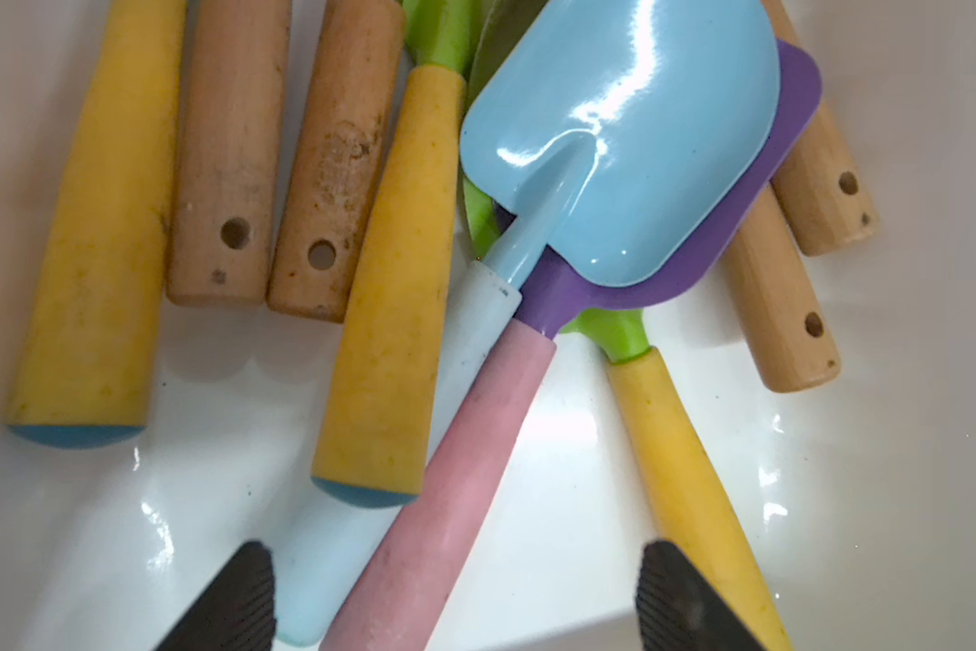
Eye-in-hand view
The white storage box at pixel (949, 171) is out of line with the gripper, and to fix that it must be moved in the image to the left.
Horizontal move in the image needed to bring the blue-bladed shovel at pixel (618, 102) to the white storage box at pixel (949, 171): right.
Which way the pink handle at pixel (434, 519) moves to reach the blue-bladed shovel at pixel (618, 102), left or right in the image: right.
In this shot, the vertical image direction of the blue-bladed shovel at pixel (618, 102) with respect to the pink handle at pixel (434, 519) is up.
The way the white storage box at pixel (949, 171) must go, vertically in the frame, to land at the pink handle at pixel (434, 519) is down.
